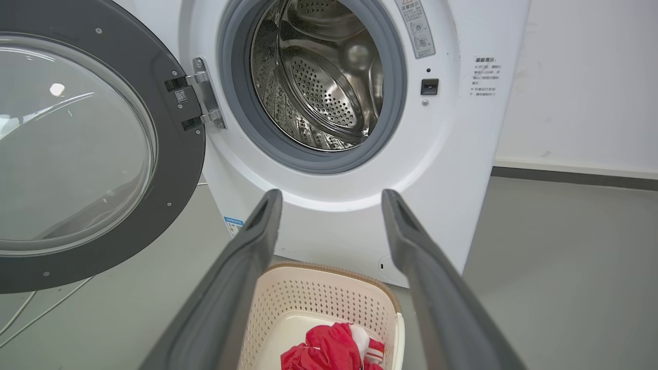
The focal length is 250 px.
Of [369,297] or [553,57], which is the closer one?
[369,297]

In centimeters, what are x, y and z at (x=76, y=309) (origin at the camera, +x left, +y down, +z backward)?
(70.8, 35.7, -68.5)

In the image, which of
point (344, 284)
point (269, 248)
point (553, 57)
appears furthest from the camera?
point (553, 57)

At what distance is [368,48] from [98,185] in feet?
2.257

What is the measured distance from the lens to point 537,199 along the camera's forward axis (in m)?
0.832

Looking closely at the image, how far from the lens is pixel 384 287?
1.532 feet

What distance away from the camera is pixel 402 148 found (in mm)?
424

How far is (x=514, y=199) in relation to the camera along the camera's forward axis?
2.776 feet

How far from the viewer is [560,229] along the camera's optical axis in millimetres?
714

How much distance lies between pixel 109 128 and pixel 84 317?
61.9 centimetres

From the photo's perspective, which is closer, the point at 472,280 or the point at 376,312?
the point at 376,312

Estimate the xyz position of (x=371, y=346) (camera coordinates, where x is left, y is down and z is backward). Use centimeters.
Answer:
(-8.6, 31.0, -47.9)

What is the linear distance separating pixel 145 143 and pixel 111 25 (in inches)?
7.04

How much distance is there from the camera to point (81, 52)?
0.340 metres

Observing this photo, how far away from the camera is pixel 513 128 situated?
845mm

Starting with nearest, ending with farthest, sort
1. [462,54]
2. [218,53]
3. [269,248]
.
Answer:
[269,248]
[462,54]
[218,53]

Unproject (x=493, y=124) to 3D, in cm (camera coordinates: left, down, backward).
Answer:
(-22.4, -8.0, -33.6)

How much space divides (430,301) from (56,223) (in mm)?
543

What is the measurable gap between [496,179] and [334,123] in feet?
2.122

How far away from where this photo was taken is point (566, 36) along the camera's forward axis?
0.673 metres

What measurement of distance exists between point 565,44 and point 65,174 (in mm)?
1182

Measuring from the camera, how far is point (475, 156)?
36.9 centimetres

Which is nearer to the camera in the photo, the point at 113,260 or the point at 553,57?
the point at 113,260
